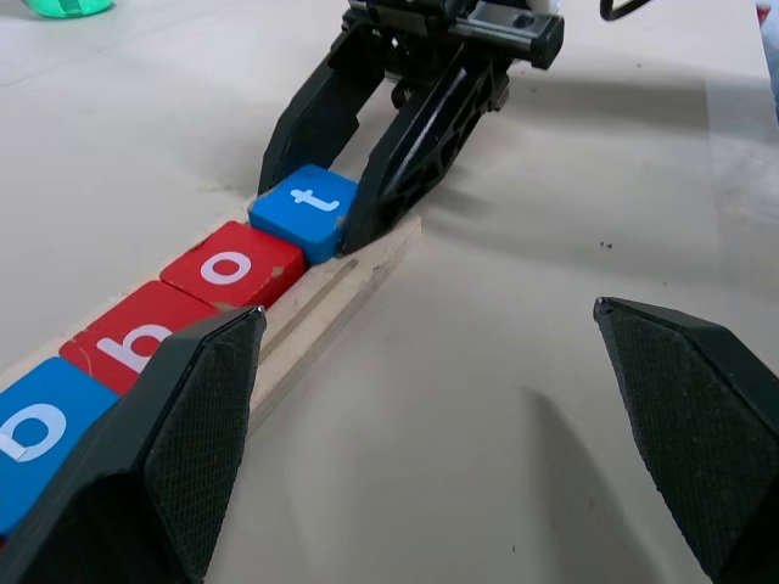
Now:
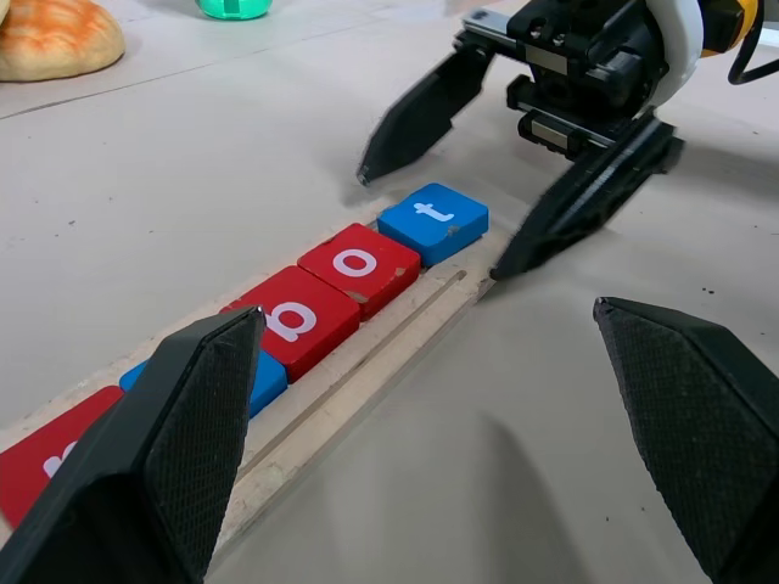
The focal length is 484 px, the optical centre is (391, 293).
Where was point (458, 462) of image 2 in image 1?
[347, 479]
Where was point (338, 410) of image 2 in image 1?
hidden
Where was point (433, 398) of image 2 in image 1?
[320, 409]
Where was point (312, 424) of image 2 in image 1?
hidden
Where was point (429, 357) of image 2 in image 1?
[315, 362]
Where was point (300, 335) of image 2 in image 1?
hidden
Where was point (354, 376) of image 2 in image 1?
hidden
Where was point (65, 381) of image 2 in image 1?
out of view
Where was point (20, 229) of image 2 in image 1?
out of view
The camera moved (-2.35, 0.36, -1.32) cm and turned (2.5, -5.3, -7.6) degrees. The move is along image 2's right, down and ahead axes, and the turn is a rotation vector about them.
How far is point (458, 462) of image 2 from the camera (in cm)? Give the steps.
In image 1: (347, 479)
Lens distortion: small
Without the rotation = (347, 479) rotated by (-2.5, 5.3, 7.6) degrees = (366, 498)
Disparity in x = 366 − 458 = -92 px
Pixels from centre = 366 − 391 = -25 px
Depth = (focal length × move right − pixels from centre × move ahead) / disparity = (484 × (-2.35) − (-25) × (-1.32)) / (-92) = (-1137.4 − 33) / (-92) = -1170.4 / (-92) = 12.7 cm
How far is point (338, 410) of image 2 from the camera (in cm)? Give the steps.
In image 1: hidden, so can't triangulate
Estimated depth ≈ 13.1 cm
